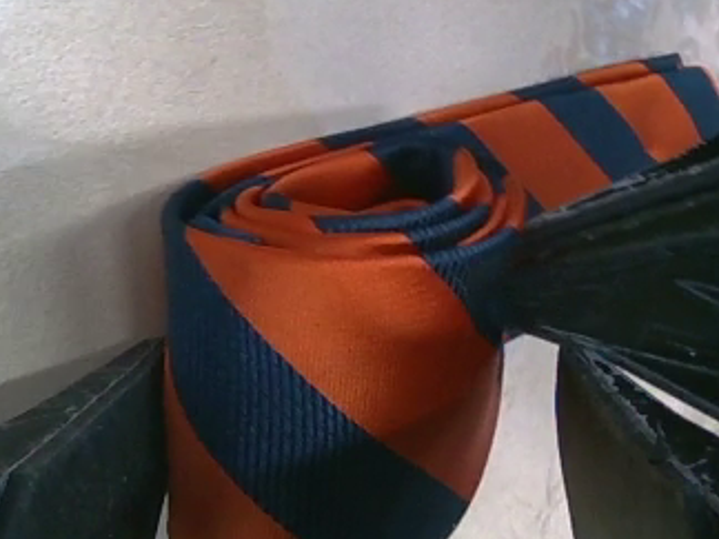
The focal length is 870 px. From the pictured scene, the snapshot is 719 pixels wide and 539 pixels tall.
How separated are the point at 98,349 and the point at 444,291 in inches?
2.39

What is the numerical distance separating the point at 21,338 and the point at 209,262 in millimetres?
38

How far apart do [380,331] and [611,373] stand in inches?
1.34

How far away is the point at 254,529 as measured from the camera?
130 millimetres

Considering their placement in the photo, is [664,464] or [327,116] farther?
[327,116]

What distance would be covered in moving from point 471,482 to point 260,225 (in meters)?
0.06

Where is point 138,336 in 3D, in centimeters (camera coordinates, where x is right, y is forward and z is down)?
(-3.8, 15.3, 1.1)

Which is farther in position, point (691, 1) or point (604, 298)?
point (691, 1)

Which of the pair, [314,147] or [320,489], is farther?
[314,147]

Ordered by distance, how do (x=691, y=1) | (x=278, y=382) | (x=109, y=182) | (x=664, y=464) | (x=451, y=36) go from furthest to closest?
(x=691, y=1) → (x=451, y=36) → (x=109, y=182) → (x=278, y=382) → (x=664, y=464)

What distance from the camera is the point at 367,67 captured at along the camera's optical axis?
7.22 inches

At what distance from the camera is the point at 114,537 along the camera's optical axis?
117 millimetres

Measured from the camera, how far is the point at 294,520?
0.424 feet

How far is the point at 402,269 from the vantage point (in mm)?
122

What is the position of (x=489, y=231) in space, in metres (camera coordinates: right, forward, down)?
(0.020, 0.135, -0.006)

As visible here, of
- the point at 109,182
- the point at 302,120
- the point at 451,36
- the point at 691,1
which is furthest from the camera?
the point at 691,1

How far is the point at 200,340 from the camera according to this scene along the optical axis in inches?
4.94

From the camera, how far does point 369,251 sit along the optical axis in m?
0.12

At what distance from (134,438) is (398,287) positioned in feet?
0.14

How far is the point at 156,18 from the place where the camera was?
0.487 feet

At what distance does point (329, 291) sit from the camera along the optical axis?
12.1 cm

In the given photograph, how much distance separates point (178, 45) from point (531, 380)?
13.5cm

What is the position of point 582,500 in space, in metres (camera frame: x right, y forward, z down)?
(0.033, 0.126, 0.034)
